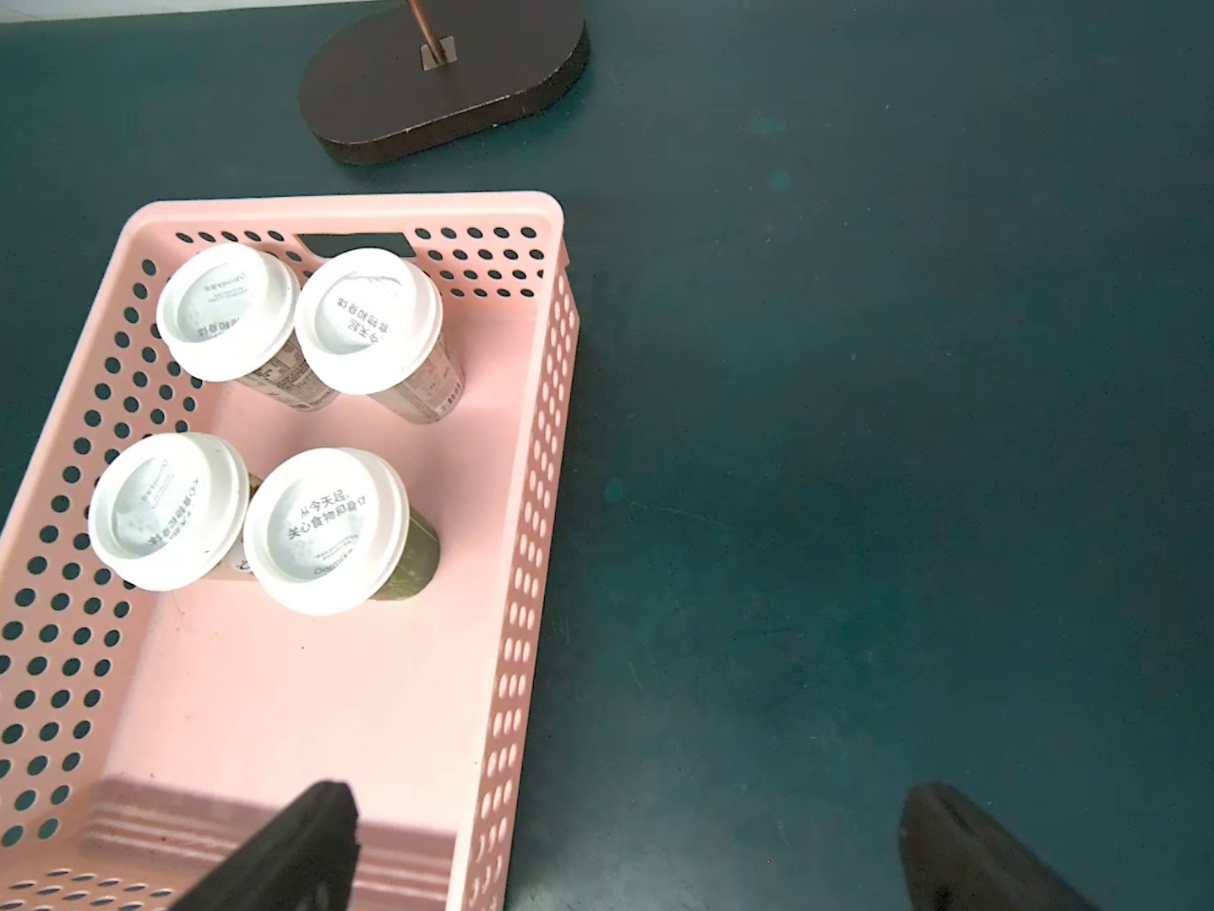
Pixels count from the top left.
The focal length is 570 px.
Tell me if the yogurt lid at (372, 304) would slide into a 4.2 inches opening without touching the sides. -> yep
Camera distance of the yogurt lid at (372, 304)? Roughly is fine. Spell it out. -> twelve inches
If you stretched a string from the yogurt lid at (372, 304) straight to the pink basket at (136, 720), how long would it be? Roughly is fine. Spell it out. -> ten inches
